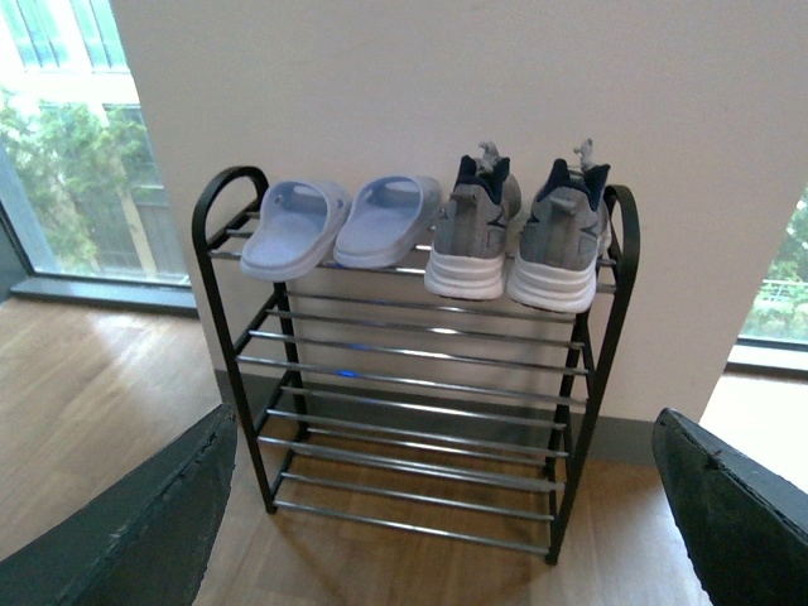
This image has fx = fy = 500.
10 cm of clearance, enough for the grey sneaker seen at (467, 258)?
Yes.

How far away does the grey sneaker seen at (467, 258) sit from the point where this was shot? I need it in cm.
46.3

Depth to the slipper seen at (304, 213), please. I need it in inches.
22.0

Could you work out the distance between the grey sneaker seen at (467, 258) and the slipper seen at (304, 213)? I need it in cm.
20.3

